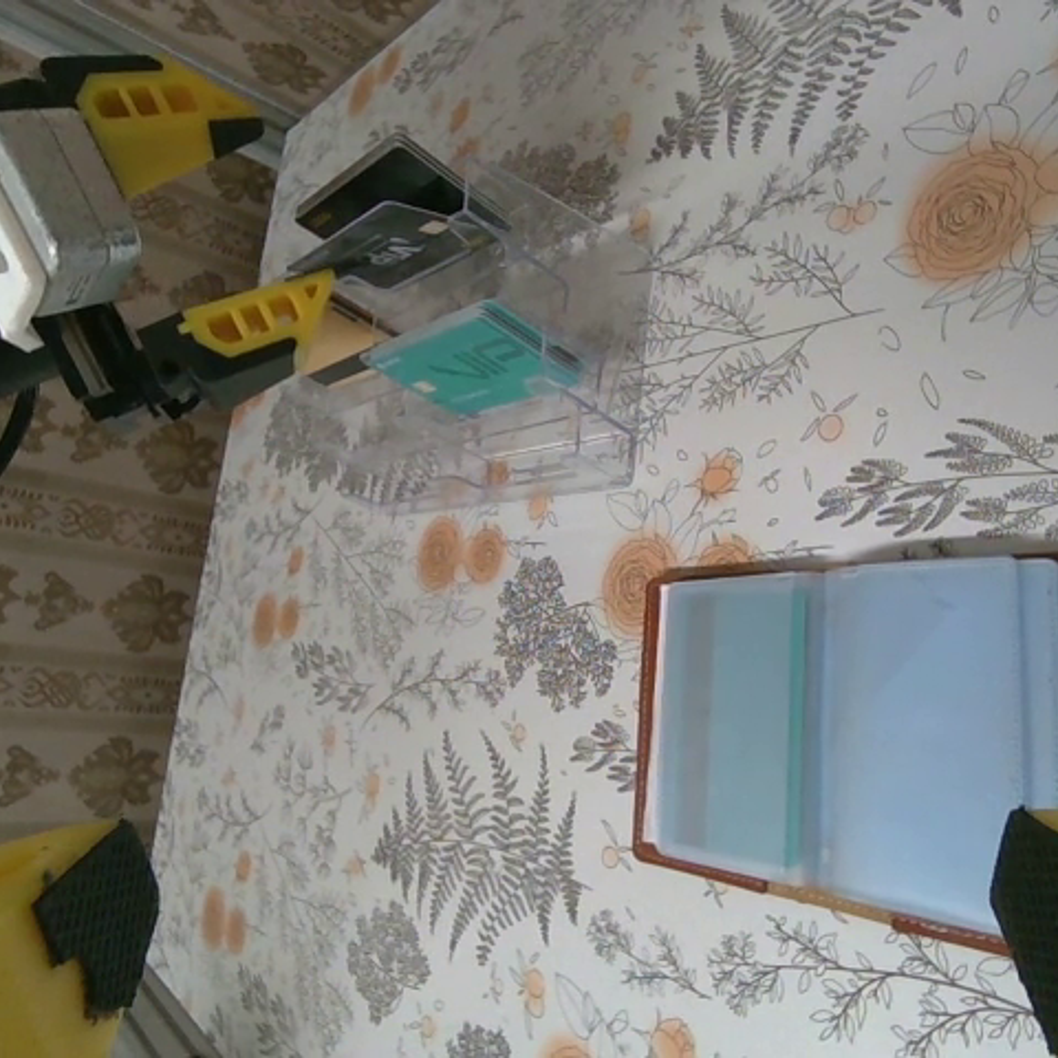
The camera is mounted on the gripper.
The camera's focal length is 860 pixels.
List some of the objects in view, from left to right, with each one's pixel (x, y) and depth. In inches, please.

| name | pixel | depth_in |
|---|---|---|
| teal card | [483, 358] | 13.8 |
| clear plastic card organizer | [505, 371] | 14.2 |

